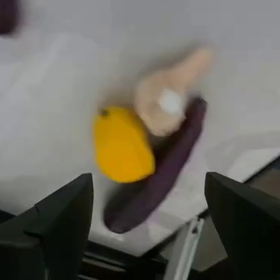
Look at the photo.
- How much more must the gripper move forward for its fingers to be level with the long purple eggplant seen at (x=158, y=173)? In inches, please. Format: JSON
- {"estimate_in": 4.0}
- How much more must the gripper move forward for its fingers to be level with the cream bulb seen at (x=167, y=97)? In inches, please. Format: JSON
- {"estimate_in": 2.9}
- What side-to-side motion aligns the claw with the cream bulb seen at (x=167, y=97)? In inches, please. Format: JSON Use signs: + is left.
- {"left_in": -0.7}
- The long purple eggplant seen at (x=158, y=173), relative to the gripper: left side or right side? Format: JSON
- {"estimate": "right"}
